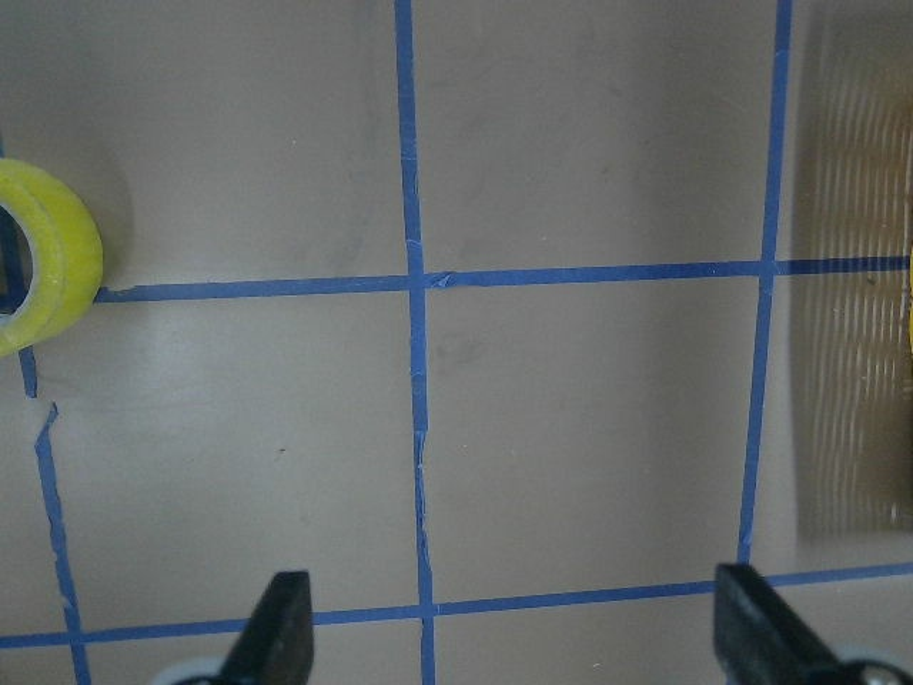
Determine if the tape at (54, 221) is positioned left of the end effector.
Yes
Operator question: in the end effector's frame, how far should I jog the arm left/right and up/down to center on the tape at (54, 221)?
Left: 0.232 metres, up: 0.101 metres.
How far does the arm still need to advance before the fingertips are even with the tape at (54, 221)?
Approximately 0.211 metres.
